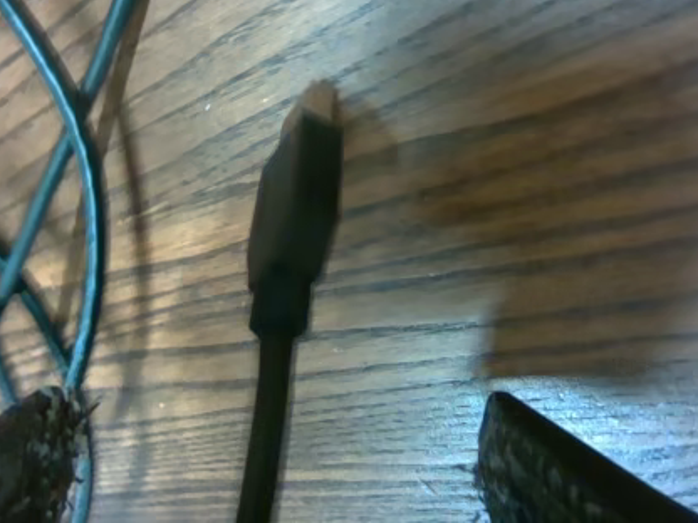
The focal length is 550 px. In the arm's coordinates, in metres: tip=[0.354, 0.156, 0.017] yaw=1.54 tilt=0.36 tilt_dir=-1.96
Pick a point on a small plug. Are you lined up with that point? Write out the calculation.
Small plug: pixel (296, 213)
Going straight down, the gripper lands at: (284, 418)
Error right in the image ≈ 0.002 m
Error up in the image ≈ 0.038 m
Image right, in the arm's axes = (cos(yaw), sin(yaw)) = (cos(1.54), sin(1.54)) = (0.031, 1.000)
Image up, in the arm's axes = (-sin(yaw), cos(yaw)) = (-1.000, 0.031)
Move = error right × image right + error up × image up = 0.002 × (0.031, 1.000) + 0.038 × (-1.000, 0.031) = (-0.038, 0.003) m
Target = tip + move = (0.354, 0.156) + (-0.038, 0.003) = (0.316, 0.159) m
Distance to move = √((-0.038)² + 0.003²) = 0.038 m
Lined up (within 0.02 m)? 0.038 ≥ 0.02, so no
